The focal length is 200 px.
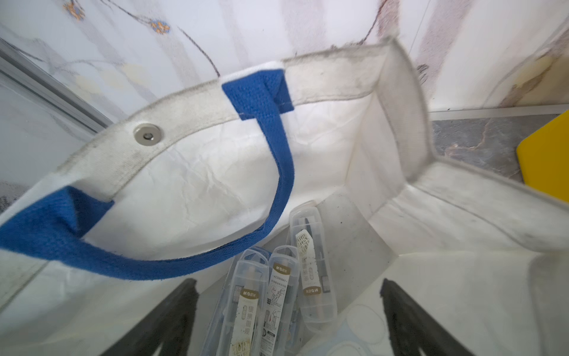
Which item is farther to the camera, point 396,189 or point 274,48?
point 274,48

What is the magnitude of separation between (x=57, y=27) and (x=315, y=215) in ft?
1.38

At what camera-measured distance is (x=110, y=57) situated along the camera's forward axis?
304mm

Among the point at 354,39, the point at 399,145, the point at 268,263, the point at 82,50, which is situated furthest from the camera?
the point at 82,50

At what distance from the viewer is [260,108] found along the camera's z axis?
0.12 metres

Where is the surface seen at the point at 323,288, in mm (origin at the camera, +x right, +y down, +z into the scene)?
(42, 128, 242)

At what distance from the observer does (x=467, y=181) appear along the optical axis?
8.3cm

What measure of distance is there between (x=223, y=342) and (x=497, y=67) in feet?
1.69

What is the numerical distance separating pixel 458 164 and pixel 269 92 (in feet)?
0.32

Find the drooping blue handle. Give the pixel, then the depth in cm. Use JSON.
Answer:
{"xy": [284, 191], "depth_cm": 20.6}

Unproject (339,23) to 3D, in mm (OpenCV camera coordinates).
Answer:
(64, -184, 257)

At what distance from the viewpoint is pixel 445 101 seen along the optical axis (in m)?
0.35

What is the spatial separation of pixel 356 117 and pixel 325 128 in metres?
0.02

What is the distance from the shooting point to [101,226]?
0.12m

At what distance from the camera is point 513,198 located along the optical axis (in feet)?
0.26

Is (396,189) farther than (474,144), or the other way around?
(474,144)

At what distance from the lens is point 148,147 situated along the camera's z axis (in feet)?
0.41

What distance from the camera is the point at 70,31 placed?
27.1 centimetres
